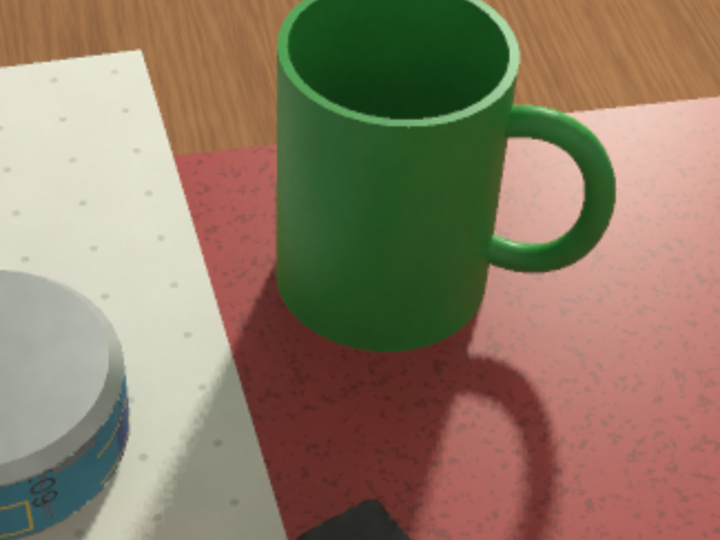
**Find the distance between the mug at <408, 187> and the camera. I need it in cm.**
46.8 centimeters

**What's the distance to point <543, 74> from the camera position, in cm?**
213.2 centimeters

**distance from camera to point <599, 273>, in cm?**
55.1 centimeters

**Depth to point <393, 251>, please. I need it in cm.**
48.7 centimeters

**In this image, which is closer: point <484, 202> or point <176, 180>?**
point <484, 202>

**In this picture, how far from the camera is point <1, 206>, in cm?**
55.9 centimeters

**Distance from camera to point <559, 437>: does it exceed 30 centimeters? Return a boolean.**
true

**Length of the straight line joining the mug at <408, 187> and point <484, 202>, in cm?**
3.4 centimeters

